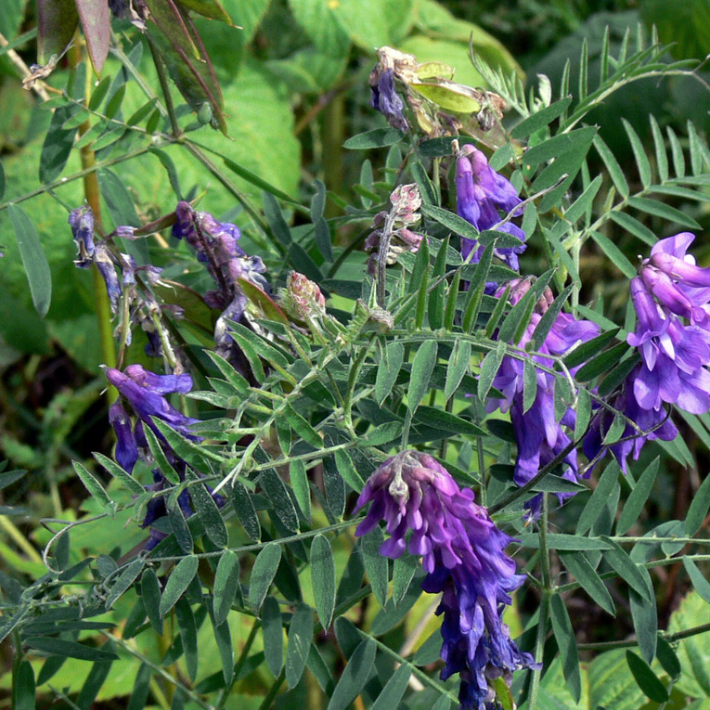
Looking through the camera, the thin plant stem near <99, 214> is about 12.3 inches away.
